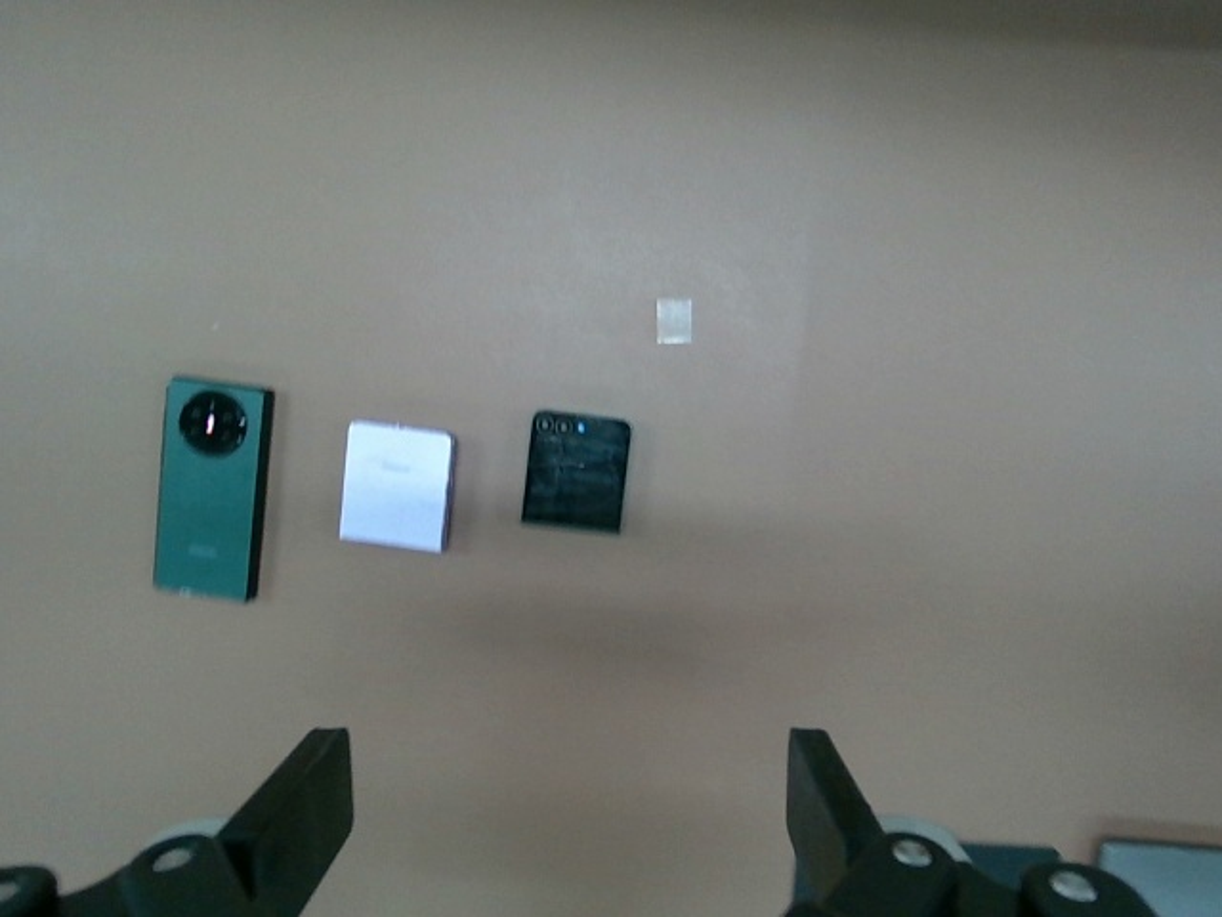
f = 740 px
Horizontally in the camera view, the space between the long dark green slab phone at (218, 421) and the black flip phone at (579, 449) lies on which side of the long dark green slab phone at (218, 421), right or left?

right

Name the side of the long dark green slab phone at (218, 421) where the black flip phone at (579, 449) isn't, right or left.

left

